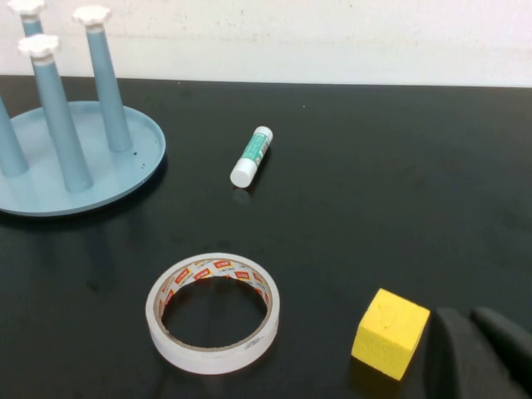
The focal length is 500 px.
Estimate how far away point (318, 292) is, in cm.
37.9
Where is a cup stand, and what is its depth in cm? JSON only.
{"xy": [50, 195], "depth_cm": 46.0}
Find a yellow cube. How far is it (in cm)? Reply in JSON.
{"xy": [390, 333], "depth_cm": 31.0}
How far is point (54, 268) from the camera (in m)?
0.393
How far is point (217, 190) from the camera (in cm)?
46.9
